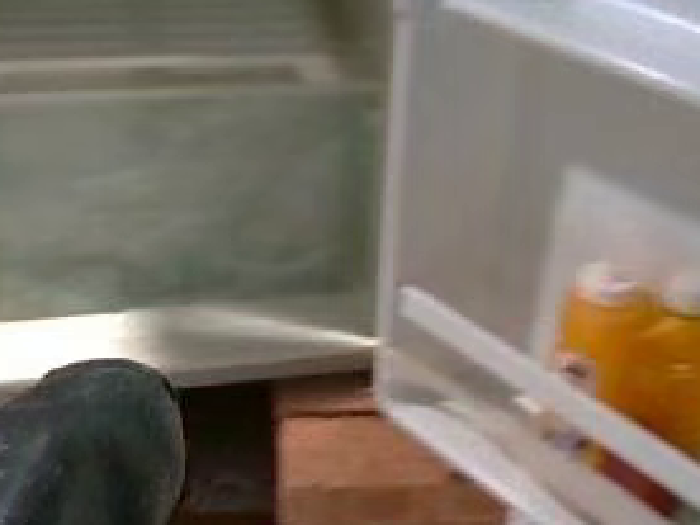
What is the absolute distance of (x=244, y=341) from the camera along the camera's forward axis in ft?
3.11

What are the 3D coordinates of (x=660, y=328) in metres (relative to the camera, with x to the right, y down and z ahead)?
(0.193, 0.041, 0.629)

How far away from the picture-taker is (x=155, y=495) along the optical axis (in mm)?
94

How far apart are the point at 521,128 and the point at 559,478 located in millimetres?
239

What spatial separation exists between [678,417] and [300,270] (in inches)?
17.12

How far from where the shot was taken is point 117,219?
91.4 centimetres

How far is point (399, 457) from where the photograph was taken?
0.90 metres

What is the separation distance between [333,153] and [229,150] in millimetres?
90

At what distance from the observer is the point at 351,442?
0.92 m

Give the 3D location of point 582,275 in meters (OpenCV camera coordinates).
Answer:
(0.156, 0.009, 0.686)

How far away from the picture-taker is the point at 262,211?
93.5 cm

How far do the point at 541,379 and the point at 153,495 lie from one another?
0.58 meters

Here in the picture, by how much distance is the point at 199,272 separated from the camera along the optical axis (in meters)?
0.96

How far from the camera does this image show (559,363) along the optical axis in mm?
698

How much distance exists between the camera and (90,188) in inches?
35.18

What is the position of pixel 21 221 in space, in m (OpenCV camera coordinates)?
(-0.279, -0.033, 0.899)

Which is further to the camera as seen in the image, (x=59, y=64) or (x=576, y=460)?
(x=59, y=64)

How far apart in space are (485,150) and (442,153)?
1.16 inches

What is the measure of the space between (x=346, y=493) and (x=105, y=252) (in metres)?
0.30
